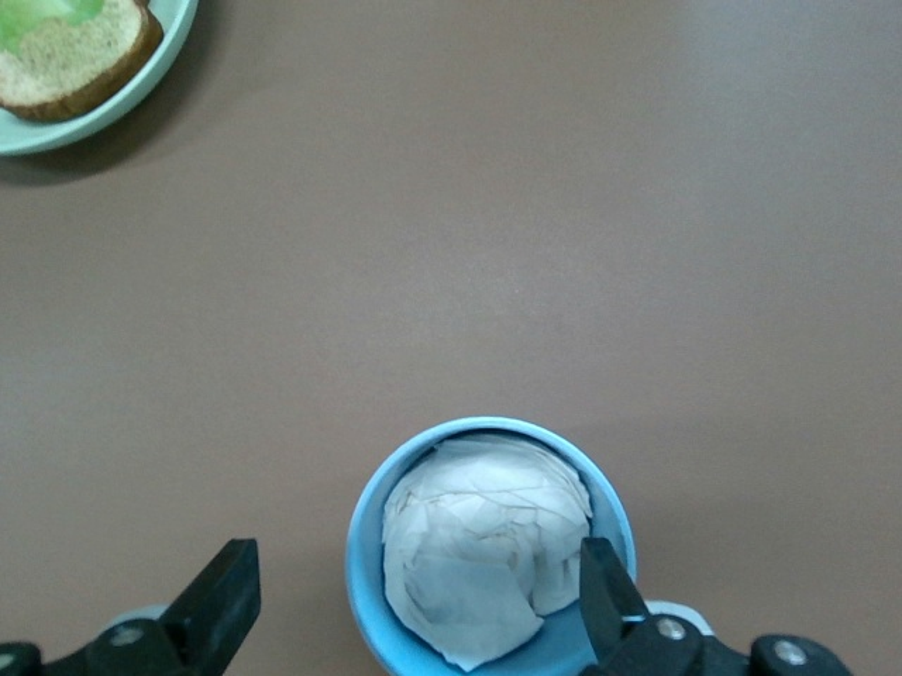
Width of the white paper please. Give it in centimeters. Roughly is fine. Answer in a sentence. The white paper is approximately 7 centimeters in width.
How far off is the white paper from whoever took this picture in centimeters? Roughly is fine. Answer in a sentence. Looking through the camera, the white paper is about 17 centimeters away.
